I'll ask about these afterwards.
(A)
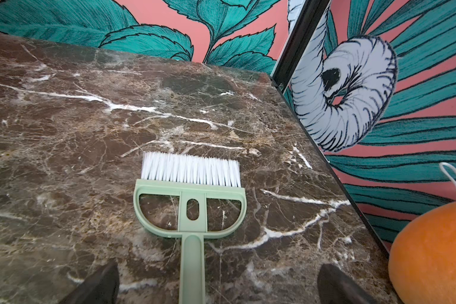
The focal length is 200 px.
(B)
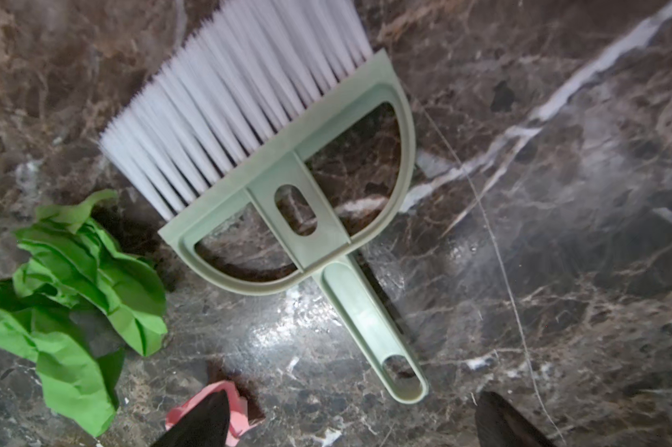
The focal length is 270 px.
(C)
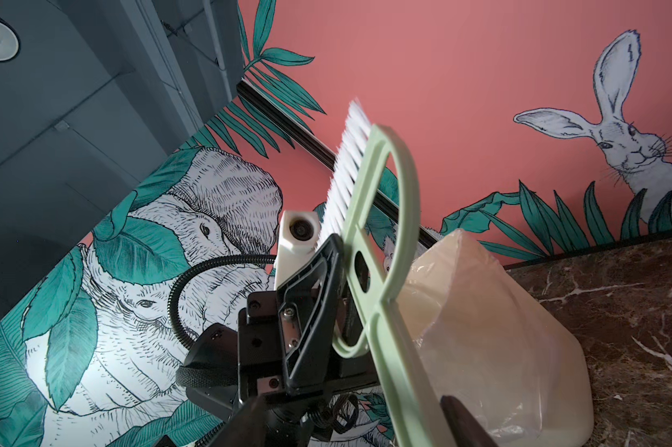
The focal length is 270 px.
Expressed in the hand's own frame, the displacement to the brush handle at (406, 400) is 1.7 centimeters right, 1.8 centimeters up and 1.1 centimeters back.
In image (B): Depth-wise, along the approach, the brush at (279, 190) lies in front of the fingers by 4.9 centimeters.
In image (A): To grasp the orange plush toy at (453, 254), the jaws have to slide right.
